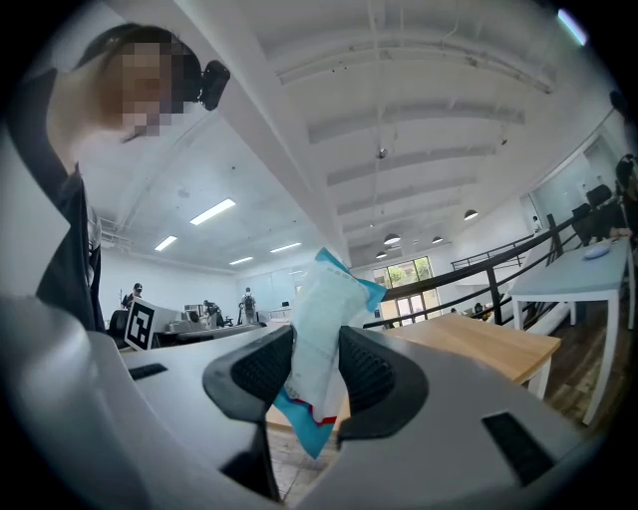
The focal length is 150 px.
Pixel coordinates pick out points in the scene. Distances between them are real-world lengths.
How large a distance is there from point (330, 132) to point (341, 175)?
149.9 cm

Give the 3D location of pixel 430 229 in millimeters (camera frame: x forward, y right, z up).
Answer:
(6850, 6043, 1261)

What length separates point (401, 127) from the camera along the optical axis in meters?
2.383

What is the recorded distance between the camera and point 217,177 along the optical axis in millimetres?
2849

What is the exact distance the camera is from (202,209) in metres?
3.728

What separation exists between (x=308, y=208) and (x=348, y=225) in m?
4.703

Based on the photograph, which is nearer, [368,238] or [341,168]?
[341,168]

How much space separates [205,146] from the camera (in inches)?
80.22

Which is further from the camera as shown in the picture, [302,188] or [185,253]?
[185,253]

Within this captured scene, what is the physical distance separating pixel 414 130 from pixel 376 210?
3.219m

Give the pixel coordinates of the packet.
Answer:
[321, 344]

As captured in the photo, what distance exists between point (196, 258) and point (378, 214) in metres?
7.984

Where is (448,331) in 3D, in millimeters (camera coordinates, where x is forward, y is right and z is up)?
(632, 743, -440)

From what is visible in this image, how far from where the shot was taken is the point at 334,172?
3.597 m

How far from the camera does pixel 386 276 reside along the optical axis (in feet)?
26.651

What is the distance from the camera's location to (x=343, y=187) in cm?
416.9

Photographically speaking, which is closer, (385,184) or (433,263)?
(385,184)

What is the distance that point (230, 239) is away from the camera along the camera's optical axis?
5.966 meters
